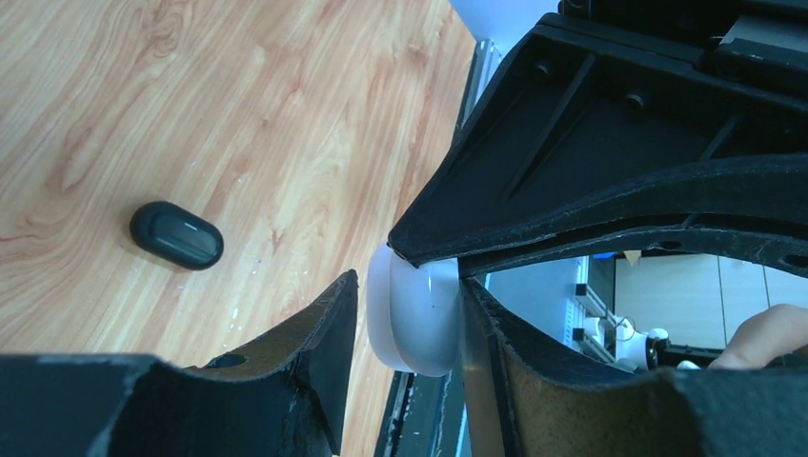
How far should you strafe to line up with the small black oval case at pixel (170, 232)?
Left by 6.8 in.

